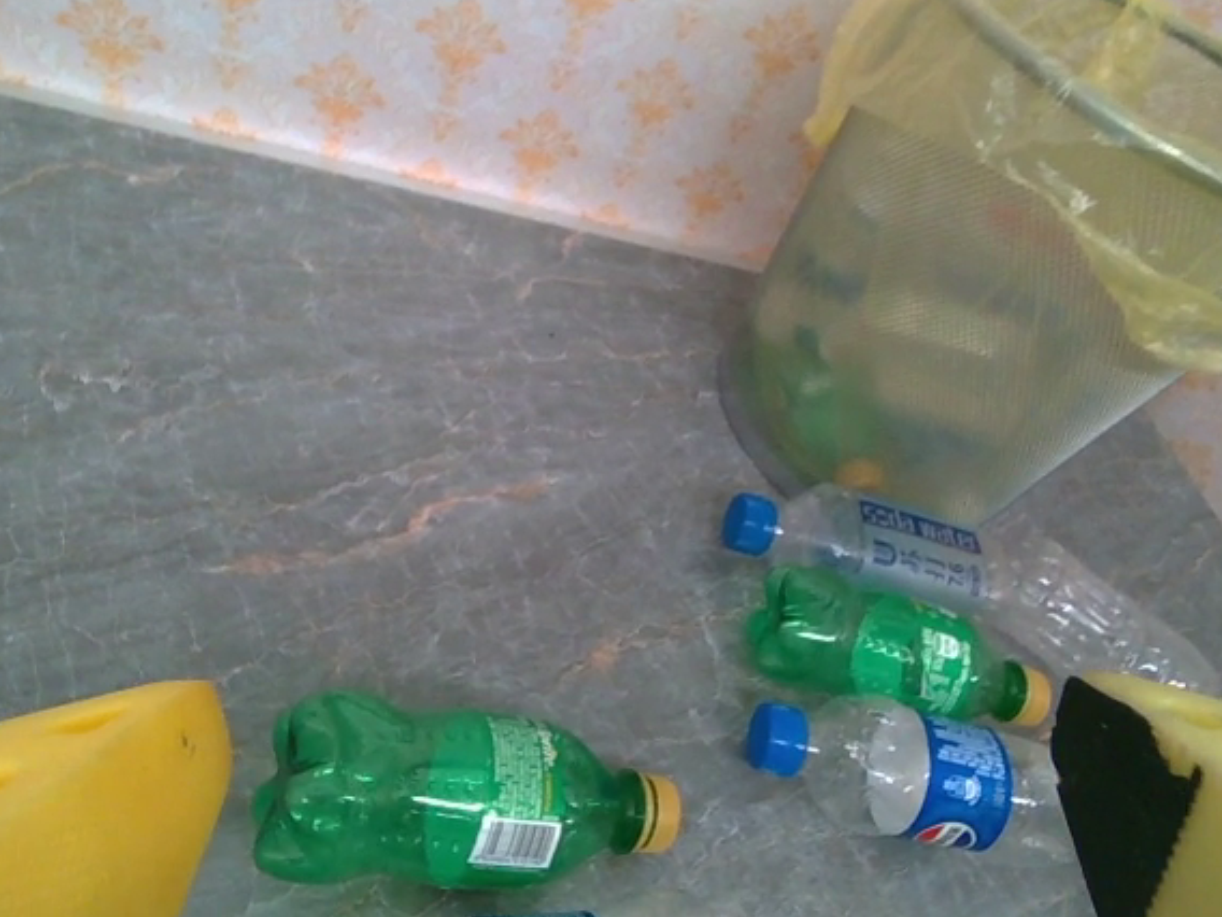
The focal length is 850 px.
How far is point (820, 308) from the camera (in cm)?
47.0
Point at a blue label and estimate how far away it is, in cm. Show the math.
Location: (967, 806)
Opposite edges: (955, 846), (973, 726)
Size in pixels = sqrt((973 - 955)^2 + (846 - 726)^2) = 121 px
Physical size: about 5.2 cm
Distance = focal length * physical size / size in pixels = 850 * 5.2 / 121 = 36.5 cm
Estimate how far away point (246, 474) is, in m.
0.407
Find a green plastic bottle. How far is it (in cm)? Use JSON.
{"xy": [446, 799], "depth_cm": 28.6}
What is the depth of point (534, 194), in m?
0.660
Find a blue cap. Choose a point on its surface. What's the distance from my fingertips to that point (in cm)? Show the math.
Where the fingertips would meet: at (635, 722), depth: about 9.4 cm
Blue cap: at (779, 735), depth: about 37.5 cm
Forward = object depth - fingertip depth = 37.5 - 9.4 = 28.1 cm
Right of the fingertips: about 6.8 cm
Down from the fingertips: about 11.0 cm
Total distance = sqrt(forward^2 + right^2 + down^2) = sqrt(28.1^2 + 6.8^2 + 11.0^2) = 30.9 cm
